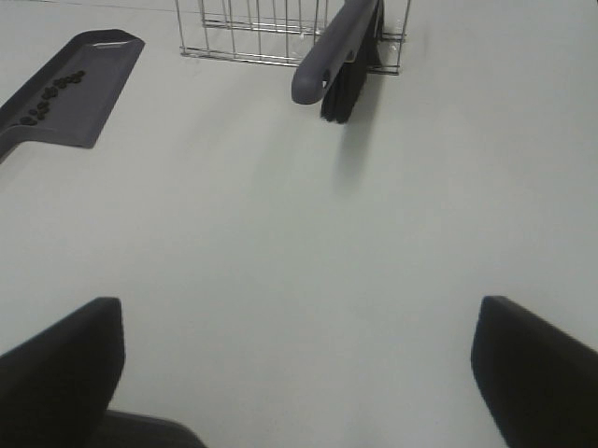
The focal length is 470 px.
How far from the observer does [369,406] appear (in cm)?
34.4

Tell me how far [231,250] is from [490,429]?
250 mm

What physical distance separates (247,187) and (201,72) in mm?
216

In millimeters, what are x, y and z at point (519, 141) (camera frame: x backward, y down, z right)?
(-523, -74, 245)

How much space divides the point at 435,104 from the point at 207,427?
0.431 m

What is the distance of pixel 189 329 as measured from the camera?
382 millimetres

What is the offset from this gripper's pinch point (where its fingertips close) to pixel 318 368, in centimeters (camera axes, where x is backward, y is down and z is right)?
(-24.2, 9.3, 1.4)

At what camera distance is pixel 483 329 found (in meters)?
0.115

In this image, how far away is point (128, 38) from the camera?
661 millimetres

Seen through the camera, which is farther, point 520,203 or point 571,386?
point 520,203

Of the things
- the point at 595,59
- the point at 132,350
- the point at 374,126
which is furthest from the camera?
the point at 595,59

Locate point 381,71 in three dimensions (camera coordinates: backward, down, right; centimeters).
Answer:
(-61.1, -17.8, 10.7)

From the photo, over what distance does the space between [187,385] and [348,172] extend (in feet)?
0.854

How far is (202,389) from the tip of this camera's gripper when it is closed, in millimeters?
265

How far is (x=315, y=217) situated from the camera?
456mm

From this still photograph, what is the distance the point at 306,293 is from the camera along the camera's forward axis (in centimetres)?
40.3

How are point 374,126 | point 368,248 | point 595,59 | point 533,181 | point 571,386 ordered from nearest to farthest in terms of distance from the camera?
point 571,386 → point 368,248 → point 533,181 → point 374,126 → point 595,59

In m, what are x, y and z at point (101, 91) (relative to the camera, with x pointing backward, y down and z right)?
(-0.586, -0.145, -0.246)

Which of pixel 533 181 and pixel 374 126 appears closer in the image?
pixel 533 181

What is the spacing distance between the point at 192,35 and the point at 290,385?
1.687 ft

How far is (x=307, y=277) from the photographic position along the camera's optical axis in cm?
41.3

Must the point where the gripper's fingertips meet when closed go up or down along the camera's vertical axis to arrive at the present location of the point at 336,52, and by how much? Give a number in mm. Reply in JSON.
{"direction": "up", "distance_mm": 166}

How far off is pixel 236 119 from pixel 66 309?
0.897 feet

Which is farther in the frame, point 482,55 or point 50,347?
point 482,55

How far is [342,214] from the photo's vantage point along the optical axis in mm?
458

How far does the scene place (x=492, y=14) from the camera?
0.698m

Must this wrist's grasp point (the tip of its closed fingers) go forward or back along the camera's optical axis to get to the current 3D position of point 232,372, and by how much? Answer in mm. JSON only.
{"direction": "forward", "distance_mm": 240}
